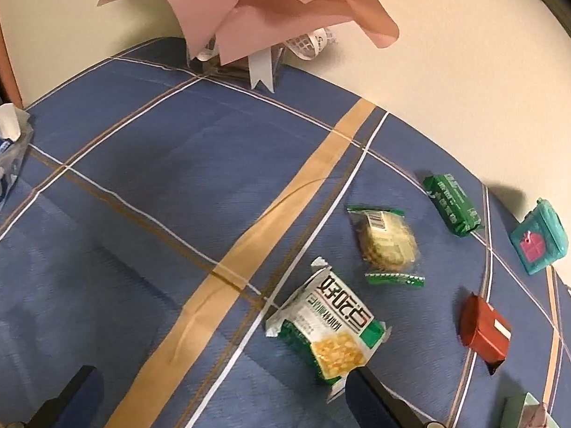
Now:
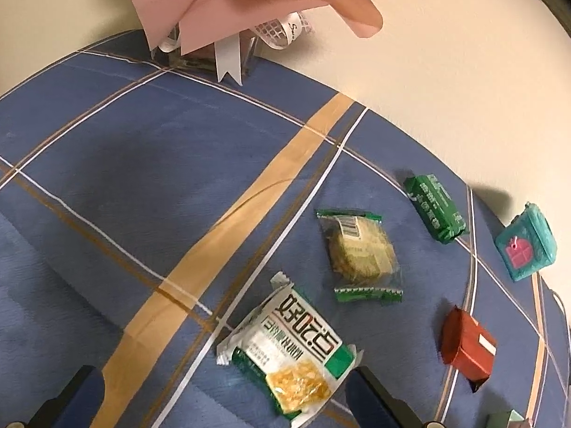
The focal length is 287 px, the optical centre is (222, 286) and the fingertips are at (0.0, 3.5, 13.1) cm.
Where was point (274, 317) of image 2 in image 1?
[316, 294]
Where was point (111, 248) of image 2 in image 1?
[167, 237]
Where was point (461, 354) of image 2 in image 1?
[478, 336]
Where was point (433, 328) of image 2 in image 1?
[453, 313]
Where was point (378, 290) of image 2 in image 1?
[402, 276]
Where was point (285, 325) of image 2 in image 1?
[326, 301]
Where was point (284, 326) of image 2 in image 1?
[325, 302]
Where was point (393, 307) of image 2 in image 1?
[416, 291]
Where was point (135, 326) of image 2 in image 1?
[192, 304]
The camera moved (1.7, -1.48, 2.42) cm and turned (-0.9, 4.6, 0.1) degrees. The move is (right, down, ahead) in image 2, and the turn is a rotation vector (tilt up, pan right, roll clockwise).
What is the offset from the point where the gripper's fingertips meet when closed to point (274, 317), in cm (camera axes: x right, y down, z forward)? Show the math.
Same point in image 1: (316, 294)
Lens distortion: small
Corrected for the turn = (316, 294) rotated by (0.9, -4.6, -0.1) degrees = (291, 289)
Parallax in y = 289 − 317 = -28 px
Pixels from centre = 289 − 286 = 3 px
Depth = (focal length × move down − pixels from centre × move ahead) ÷ parallax = (287 × (-1.48) − 3 × 2.42) ÷ (-28) = (-424.76 − 7.26) ÷ (-28) = -432.02 ÷ (-28) = 15.4 cm
Right of the camera = (x − centre x) × depth ÷ focal length = (274 − 222) × 15.4 ÷ 287 = 2.8 cm
Down from the camera = (y − centre y) × depth ÷ focal length = (317 − 286) × 15.4 ÷ 287 = 1.7 cm
Offset = (right, down, depth) − fingertips = (2.8, 1.7, 15.4) − (0.0, 3.5, 13.1) = (2.8, -1.8, 2.3) cm
Would the fingertips close on that exact spot? no
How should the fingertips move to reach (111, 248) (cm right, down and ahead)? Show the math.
Same point in image 1: (167, 237)
Lens distortion: too large to triangulate
Depth by eye ≈ 18.7 cm
Right of the camera ≈ -7.7 cm
Down from the camera ≈ -2.6 cm
Offset = (right, down, depth) − fingertips = (-7.7, -2.6, 18.7) − (0.0, 3.5, 13.1) = (-7.7, -6.1, 5.6) cm
Would the fingertips close on that exact spot? no
